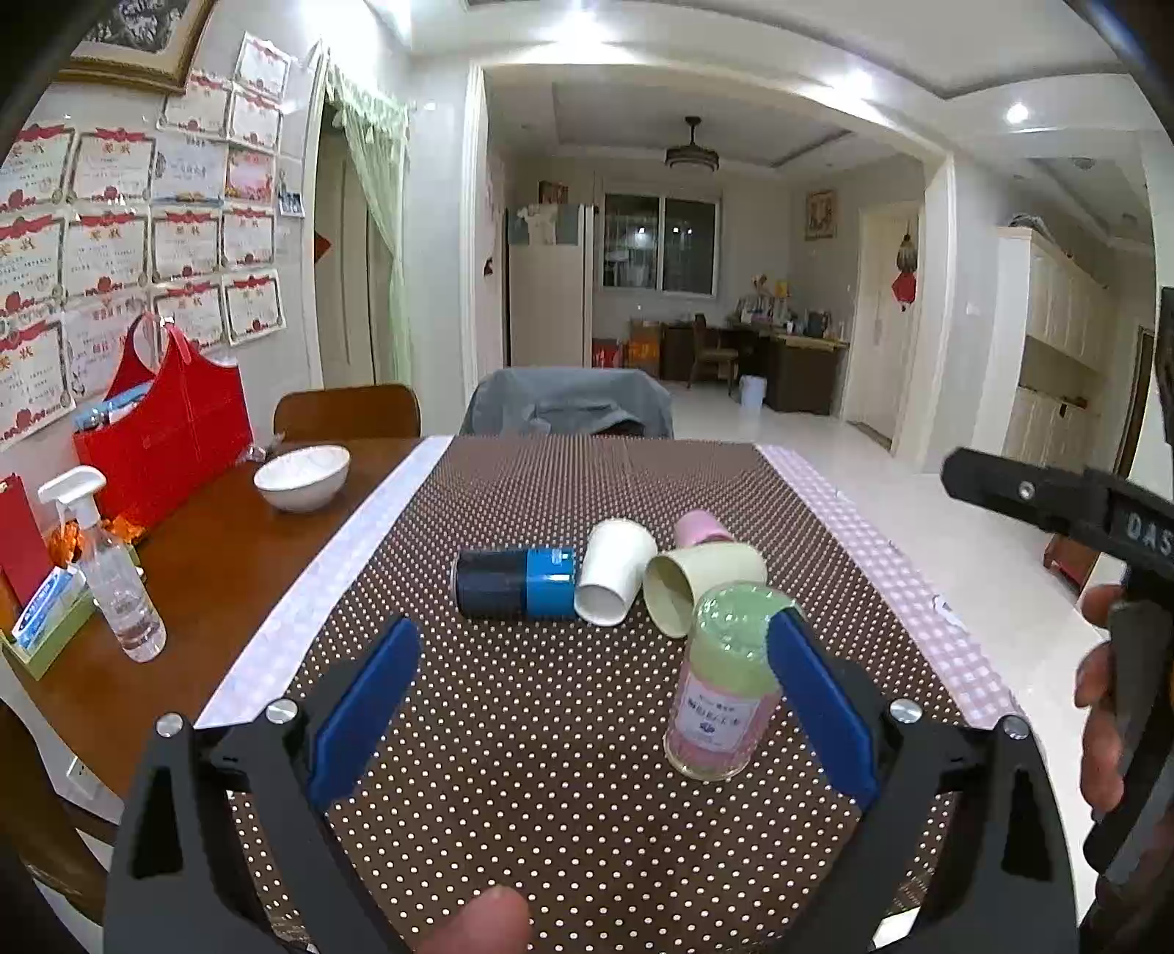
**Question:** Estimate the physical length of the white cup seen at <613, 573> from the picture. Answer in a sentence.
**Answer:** Based on the photo, the length of the white cup seen at <613, 573> is estimated at 10.8cm.

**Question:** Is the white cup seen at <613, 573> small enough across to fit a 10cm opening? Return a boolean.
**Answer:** True

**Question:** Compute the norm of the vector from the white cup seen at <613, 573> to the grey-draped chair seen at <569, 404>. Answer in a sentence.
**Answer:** A string stretched from the white cup seen at <613, 573> to the grey-draped chair would measure 75.9cm.

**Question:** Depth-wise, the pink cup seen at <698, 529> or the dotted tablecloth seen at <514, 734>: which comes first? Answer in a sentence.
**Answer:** Depth-wise, of the pink cup seen at <698, 529> and the dotted tablecloth, the nearer is the dotted tablecloth.

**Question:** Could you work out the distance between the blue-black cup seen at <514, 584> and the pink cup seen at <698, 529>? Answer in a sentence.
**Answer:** A straight line from the blue-black cup seen at <514, 584> to the pink cup seen at <698, 529> would be 20.4cm long.

